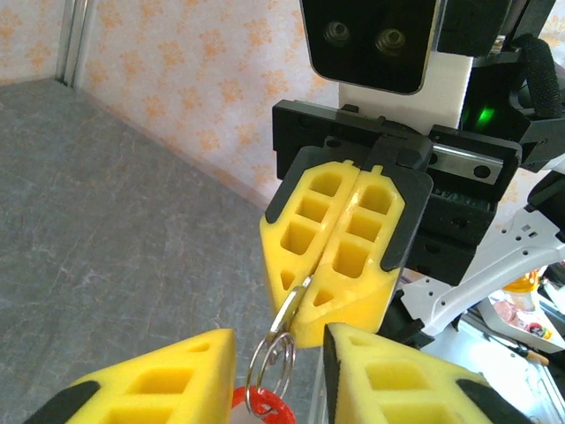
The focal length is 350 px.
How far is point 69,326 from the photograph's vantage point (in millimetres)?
381

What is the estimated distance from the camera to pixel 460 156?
0.14 m

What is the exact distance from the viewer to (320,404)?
1.509 ft

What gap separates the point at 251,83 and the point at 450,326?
682 millimetres

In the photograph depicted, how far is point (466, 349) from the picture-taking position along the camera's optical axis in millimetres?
735

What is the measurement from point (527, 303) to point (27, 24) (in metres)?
1.26

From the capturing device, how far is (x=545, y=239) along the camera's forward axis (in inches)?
15.48

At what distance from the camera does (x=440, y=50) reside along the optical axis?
0.11 metres

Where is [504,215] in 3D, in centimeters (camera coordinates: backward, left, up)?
(-69.4, -45.7, -0.6)

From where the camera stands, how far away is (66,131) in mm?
615

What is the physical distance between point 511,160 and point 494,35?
0.164ft

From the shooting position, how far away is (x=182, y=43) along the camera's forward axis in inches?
27.21

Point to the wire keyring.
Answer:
(269,367)

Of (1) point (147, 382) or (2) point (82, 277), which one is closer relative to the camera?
(1) point (147, 382)

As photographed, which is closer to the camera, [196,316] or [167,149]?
[196,316]

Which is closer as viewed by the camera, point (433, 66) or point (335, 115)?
point (433, 66)

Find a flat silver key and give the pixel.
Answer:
(298, 300)

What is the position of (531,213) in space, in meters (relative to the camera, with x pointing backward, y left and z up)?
(-0.413, -0.304, -0.001)

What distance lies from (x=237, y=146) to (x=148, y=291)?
15.98 inches
